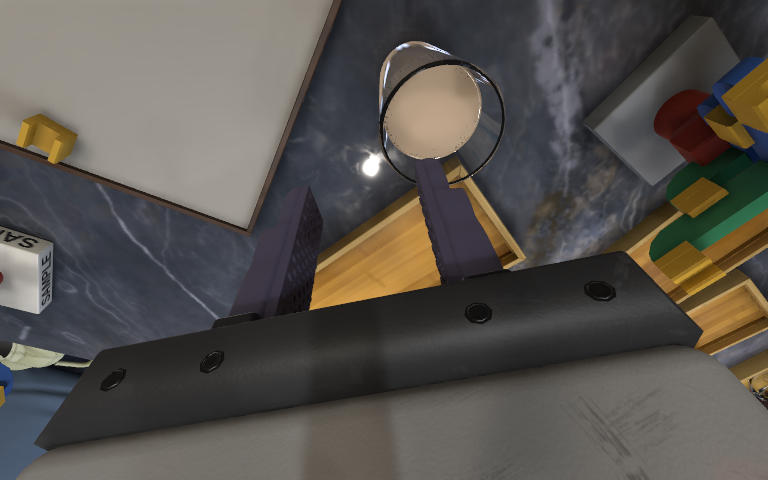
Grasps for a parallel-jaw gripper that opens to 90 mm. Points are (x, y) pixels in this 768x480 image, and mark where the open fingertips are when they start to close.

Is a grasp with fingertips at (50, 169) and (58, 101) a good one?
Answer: Yes

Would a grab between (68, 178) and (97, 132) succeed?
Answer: No

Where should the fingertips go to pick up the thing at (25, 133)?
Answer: [[18, 118], [85, 154]]

